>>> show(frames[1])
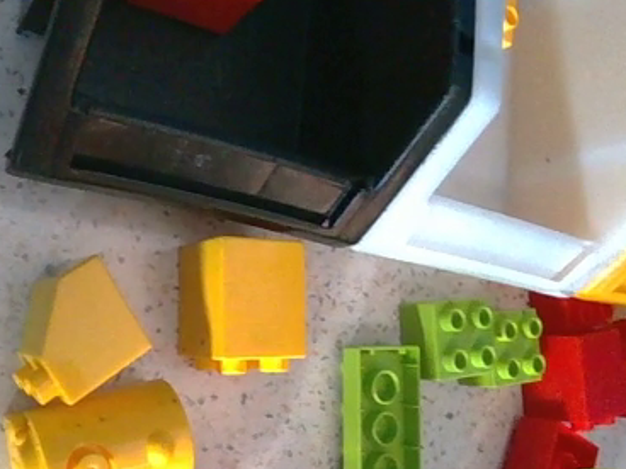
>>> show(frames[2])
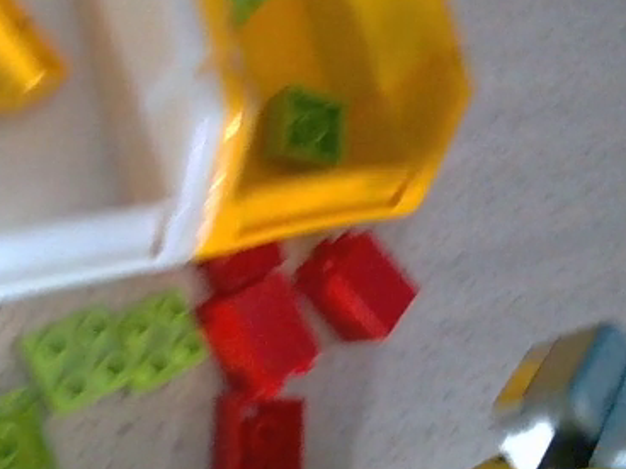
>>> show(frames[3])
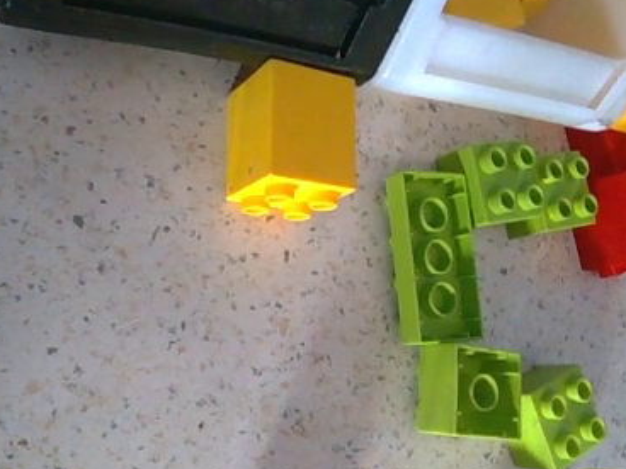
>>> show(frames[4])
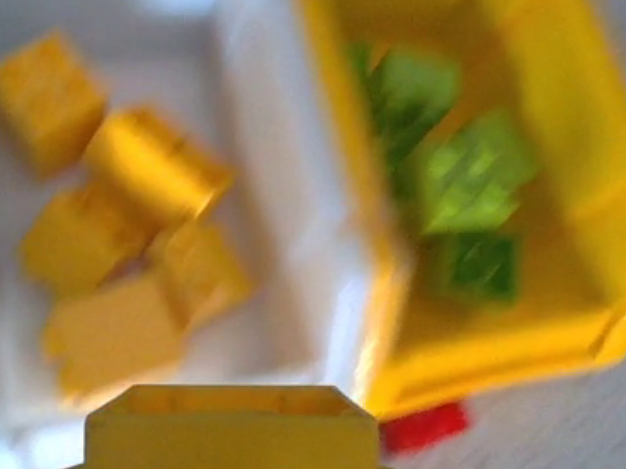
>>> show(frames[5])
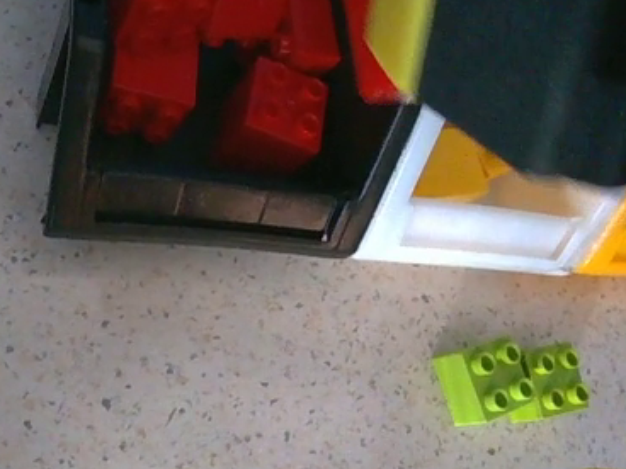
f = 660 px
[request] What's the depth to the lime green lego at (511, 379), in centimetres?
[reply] 30.0cm
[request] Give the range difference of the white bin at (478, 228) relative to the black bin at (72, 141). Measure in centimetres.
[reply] 9.5cm
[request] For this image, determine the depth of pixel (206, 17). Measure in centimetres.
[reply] 23.6cm
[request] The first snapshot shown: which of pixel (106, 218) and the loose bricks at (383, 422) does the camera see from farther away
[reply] The loose bricks at (383, 422)
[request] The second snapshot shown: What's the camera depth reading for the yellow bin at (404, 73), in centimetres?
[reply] 30.4cm
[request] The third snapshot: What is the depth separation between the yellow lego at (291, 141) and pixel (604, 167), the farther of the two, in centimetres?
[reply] 10.5cm
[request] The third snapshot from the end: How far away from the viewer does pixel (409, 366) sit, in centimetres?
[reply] 25.2cm
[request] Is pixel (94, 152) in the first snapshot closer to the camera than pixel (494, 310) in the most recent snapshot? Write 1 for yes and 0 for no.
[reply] 1
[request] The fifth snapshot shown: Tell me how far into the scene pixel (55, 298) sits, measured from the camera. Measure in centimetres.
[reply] 22.8cm
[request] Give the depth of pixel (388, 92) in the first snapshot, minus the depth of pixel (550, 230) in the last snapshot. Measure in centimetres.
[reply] -8.8cm
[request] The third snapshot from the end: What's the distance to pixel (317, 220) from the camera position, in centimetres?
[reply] 24.2cm
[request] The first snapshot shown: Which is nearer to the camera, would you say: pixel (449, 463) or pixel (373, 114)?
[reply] Pixel (373, 114)
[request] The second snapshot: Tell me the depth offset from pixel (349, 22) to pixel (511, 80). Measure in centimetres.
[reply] 11.2cm
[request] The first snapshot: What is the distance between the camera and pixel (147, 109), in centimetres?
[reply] 22.3cm
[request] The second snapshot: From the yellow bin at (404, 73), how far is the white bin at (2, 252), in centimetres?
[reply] 19.0cm
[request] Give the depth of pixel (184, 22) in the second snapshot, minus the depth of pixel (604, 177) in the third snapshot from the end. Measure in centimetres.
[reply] -8.6cm
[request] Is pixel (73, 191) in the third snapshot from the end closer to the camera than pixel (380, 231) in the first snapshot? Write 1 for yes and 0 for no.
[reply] 1
